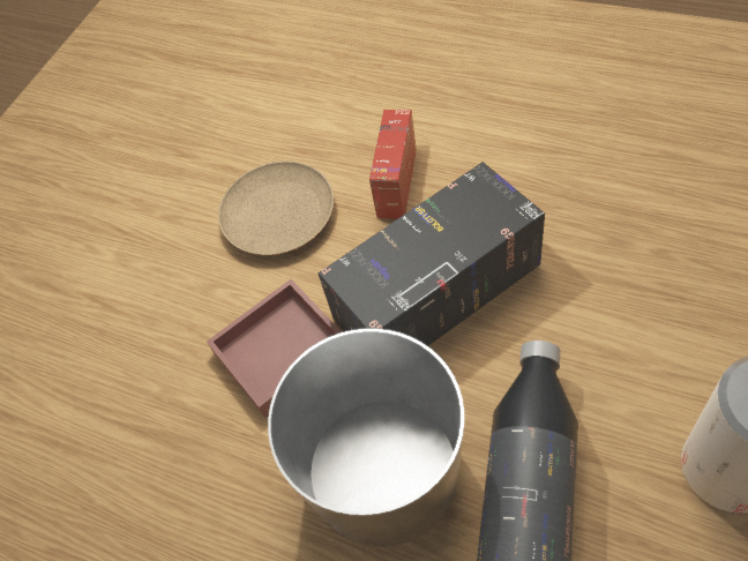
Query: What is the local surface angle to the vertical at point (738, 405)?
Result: 90 degrees
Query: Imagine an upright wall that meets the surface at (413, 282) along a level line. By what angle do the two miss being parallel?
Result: 90 degrees
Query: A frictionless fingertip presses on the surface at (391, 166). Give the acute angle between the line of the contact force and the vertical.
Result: 0 degrees
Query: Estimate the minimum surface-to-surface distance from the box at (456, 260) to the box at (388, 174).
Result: 4 cm
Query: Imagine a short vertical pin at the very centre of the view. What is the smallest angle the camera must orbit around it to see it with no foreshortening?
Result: 56 degrees
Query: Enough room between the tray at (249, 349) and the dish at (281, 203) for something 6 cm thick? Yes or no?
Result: no
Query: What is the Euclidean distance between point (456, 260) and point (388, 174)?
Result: 12 cm
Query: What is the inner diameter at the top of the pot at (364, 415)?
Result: 13 cm
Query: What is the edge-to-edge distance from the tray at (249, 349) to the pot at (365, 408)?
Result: 4 cm
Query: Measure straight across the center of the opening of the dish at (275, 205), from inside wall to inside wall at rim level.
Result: 11 cm
